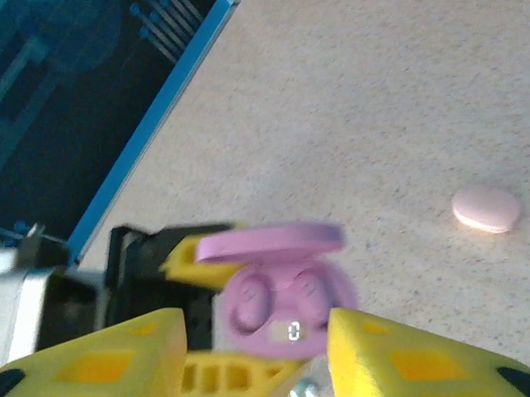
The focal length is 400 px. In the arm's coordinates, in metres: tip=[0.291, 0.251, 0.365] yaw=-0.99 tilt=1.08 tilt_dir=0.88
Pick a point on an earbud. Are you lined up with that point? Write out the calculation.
Earbud: pixel (314, 299)
Spot straight below the gripper: (445, 392)
Gap right in the picture ≈ -0.010 m
Gap up in the picture ≈ 0.022 m
Picture right, in the arm's axes = (cos(yaw), sin(yaw)) = (cos(-0.99), sin(-0.99)) = (0.549, -0.836)
Picture up, in the arm's axes = (-sin(yaw), cos(yaw)) = (0.836, 0.549)
Move = gap right × picture right + gap up × picture up = -0.010 × (0.549, -0.836) + 0.022 × (0.836, 0.549) = (0.013, 0.020) m
Goal = tip + move = (0.291, 0.251) + (0.013, 0.020) = (0.304, 0.271) m
Length of the move = √(0.013² + 0.020²) = 0.024 m
Lined up (within 0.02 m)? 0.024 ≥ 0.02, so no
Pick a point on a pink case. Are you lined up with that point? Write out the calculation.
Pink case: pixel (263, 244)
Spot straight below the gripper: (445, 392)
Gap right in the picture ≈ -0.014 m
Gap up in the picture ≈ 0.035 m
Picture right, in the arm's axes = (cos(yaw), sin(yaw)) = (cos(-0.99), sin(-0.99)) = (0.549, -0.836)
Picture up, in the arm's axes = (-sin(yaw), cos(yaw)) = (0.836, 0.549)
Move = gap right × picture right + gap up × picture up = -0.014 × (0.549, -0.836) + 0.035 × (0.836, 0.549) = (0.022, 0.031) m
Goal = tip + move = (0.291, 0.251) + (0.022, 0.031) = (0.313, 0.282) m
Length of the move = √(0.022² + 0.031²) = 0.038 m
Lined up (within 0.02 m)? 0.038 ≥ 0.02, so no
